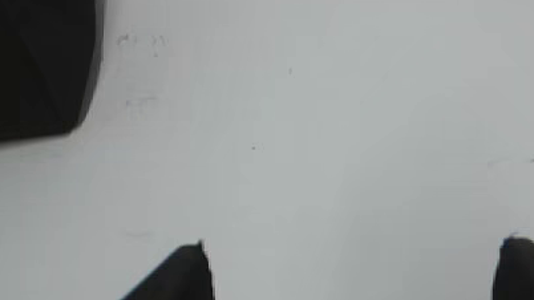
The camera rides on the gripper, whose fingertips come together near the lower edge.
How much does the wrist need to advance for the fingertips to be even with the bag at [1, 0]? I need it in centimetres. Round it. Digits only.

24

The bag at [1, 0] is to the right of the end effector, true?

no

